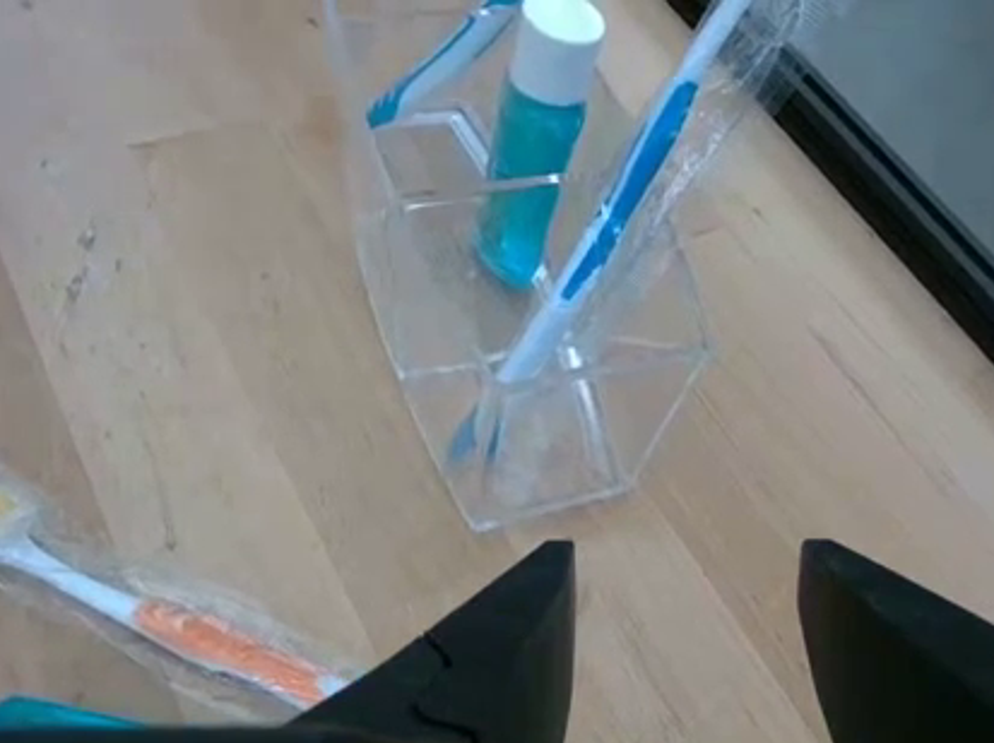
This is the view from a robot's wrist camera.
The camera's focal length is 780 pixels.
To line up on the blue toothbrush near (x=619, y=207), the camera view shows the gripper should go up.
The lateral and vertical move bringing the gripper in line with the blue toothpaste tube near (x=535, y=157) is 0.03 metres left and 0.05 metres up.
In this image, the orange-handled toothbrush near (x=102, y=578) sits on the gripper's left.
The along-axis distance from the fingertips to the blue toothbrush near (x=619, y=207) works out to 0.11 metres.
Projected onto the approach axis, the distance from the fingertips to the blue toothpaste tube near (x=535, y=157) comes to 0.14 metres.
